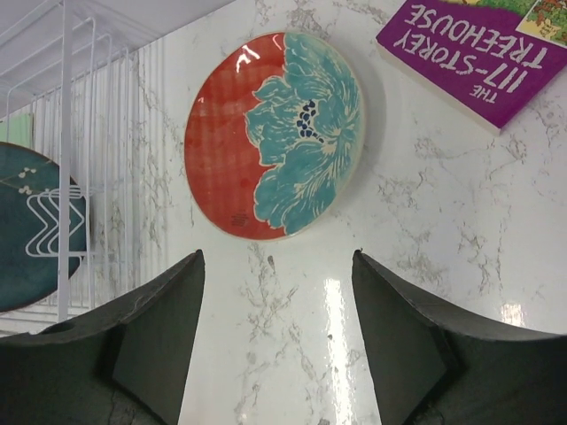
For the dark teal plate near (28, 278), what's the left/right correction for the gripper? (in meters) left: 0.327 m
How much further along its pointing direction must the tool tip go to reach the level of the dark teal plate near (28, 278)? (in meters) 0.146 m
